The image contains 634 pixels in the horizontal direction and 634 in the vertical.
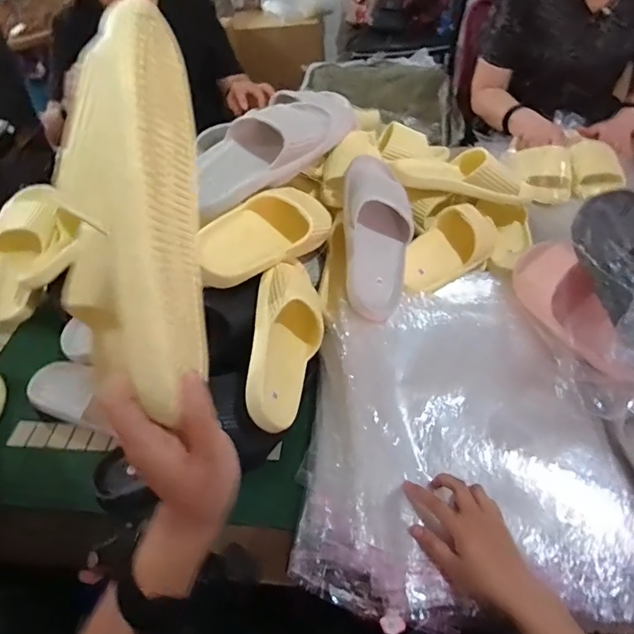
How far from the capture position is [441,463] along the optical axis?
0.547 meters

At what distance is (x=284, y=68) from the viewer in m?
2.120

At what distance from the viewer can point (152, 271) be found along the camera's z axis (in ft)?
0.811

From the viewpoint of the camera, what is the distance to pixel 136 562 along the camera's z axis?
31.9cm

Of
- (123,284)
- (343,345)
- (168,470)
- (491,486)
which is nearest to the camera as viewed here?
(123,284)

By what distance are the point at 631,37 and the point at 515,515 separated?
0.975 meters

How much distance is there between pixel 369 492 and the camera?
0.514 metres

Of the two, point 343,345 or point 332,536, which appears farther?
point 343,345

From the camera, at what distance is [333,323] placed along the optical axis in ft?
2.039

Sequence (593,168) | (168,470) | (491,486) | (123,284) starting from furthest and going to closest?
(593,168)
(491,486)
(168,470)
(123,284)

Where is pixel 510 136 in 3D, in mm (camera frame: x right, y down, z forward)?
(429, -399, 1020)

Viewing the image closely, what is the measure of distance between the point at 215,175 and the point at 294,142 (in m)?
0.113

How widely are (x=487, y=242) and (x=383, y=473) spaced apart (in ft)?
1.406

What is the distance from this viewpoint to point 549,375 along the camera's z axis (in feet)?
1.854

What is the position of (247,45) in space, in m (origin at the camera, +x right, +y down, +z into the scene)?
(-0.309, -1.212, 2.077)

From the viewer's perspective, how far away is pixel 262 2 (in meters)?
2.078

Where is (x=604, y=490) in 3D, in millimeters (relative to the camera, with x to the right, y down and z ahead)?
(314, 189, 497)

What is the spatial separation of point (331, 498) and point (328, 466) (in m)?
0.038

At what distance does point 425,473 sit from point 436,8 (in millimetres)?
2029

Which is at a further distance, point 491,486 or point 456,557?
point 491,486

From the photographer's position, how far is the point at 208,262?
55.2cm

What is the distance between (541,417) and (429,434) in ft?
0.443

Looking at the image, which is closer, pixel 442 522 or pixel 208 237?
pixel 442 522
